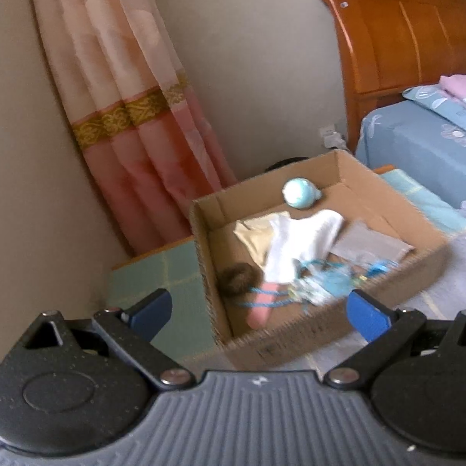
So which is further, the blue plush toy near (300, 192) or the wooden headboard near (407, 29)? The wooden headboard lies farther out.
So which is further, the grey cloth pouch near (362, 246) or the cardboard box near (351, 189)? The cardboard box lies farther out.
